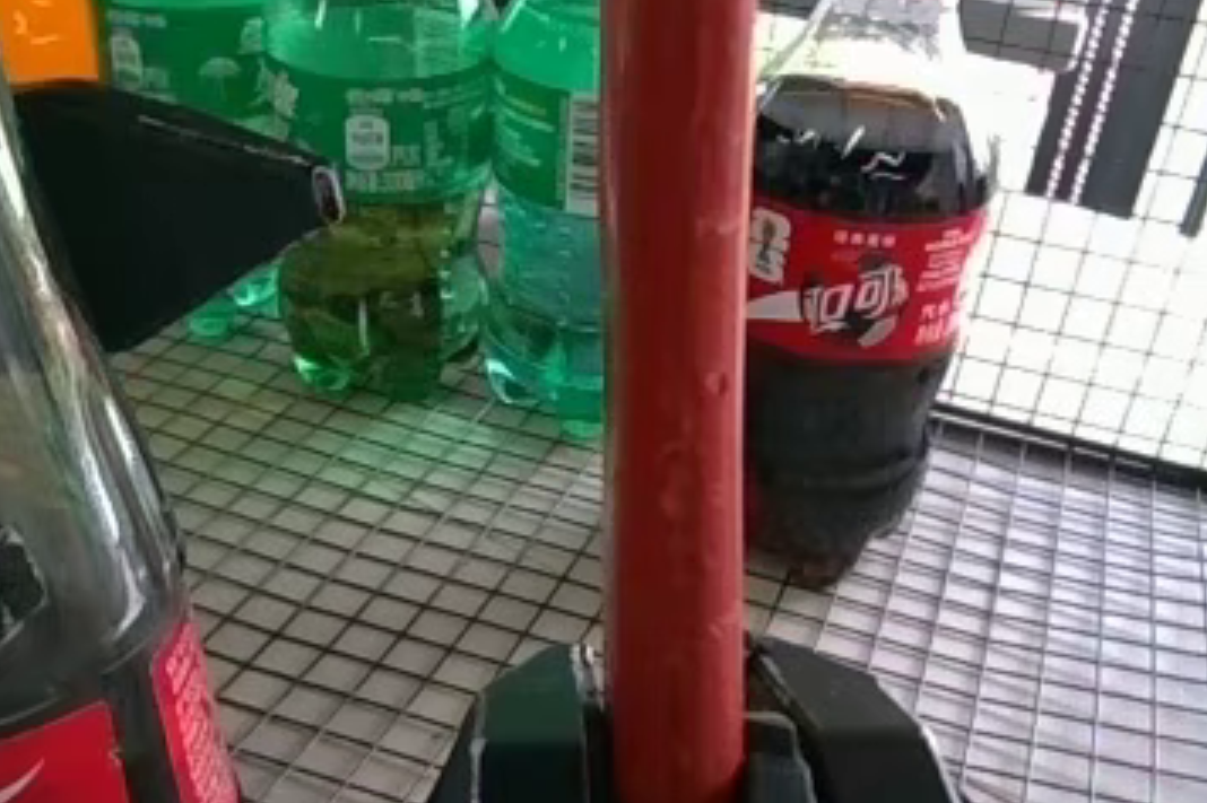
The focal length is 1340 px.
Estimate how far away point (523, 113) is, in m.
0.33
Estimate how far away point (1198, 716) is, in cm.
29.8
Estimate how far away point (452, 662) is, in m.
0.29
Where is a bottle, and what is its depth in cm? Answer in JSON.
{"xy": [876, 164], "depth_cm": 26.8}
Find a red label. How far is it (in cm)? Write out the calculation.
Location: (859, 293)
Endpoints: (859, 362), (867, 220)
Span in pixels = √((867 − 859)² + (362 − 220)²) = 142 px
True span ≈ 3.0 cm
Distance from the camera = focal length × true span / span in pixels = 1340 × 3.0 / 142 = 28.3 cm
